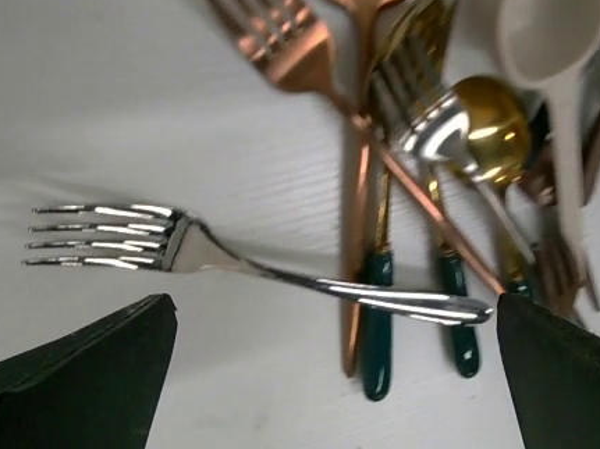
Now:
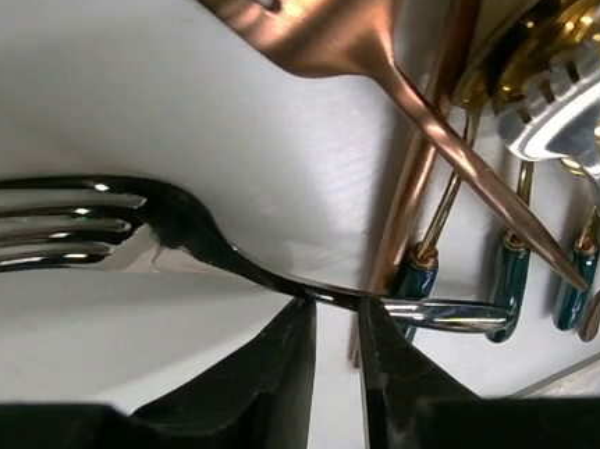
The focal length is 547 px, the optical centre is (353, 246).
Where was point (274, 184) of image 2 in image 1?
[275, 168]
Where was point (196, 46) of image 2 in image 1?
[236, 74]
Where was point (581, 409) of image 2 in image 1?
on the gripper
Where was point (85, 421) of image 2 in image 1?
on the gripper
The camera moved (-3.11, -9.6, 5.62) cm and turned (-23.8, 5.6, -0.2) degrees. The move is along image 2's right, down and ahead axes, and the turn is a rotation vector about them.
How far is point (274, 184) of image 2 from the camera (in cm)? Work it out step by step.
Same point in image 1: (275, 168)
Lens distortion: small
Corrected for the turn = (275, 168) rotated by (23.8, -5.6, 0.2) degrees = (201, -100)
Parallax in y = -100 - 184 = -284 px
Pixels from centre = -100 - 246 = -346 px
Depth = (focal length * move down - pixels from centre * move ahead) / parallax = (547 * (-9.6) - (-346) * 5.62) / (-284) = (-5251.2 - (-1944.52)) / (-284) = -3306.68 / (-284) = 11.6 cm
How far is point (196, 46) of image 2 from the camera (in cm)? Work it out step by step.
Same point in image 1: (236, 74)
Lens distortion: small
Corrected for the turn = (236, 74) rotated by (23.8, -5.6, 0.2) degrees = (138, -247)
Parallax in y = -247 - 46 = -293 px
Pixels from centre = -247 - 246 = -493 px
Depth = (focal length * move down - pixels from centre * move ahead) / parallax = (547 * (-9.6) - (-493) * 5.62) / (-293) = (-5251.2 - (-2770.66)) / (-293) = -2480.54 / (-293) = 8.5 cm
